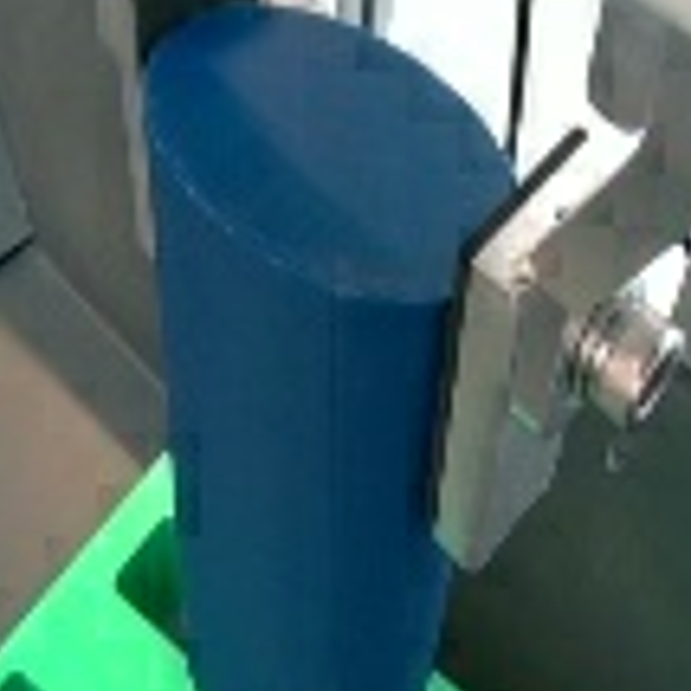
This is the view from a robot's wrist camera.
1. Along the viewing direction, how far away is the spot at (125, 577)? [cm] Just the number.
39.3
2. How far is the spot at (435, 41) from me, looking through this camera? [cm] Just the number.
47.0
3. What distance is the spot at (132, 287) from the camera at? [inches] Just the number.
19.8
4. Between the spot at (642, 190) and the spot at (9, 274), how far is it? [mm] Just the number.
481
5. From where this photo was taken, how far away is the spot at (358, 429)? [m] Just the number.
0.134
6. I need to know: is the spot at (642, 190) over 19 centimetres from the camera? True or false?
false
